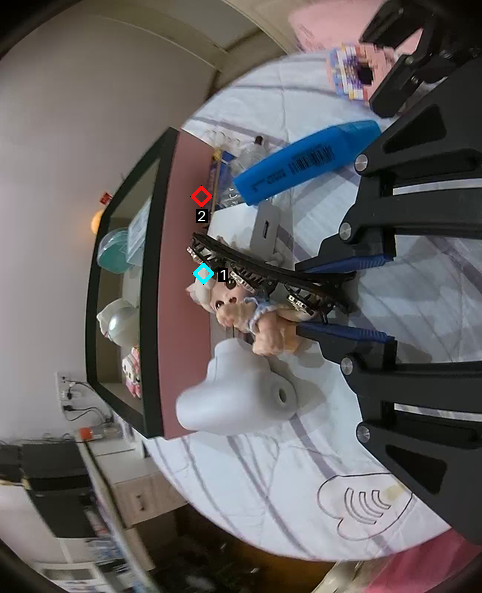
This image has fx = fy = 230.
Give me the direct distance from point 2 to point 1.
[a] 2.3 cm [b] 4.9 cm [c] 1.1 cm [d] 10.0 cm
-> d
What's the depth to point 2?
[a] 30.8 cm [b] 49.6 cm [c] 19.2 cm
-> c
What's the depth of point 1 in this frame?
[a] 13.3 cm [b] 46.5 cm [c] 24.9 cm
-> a
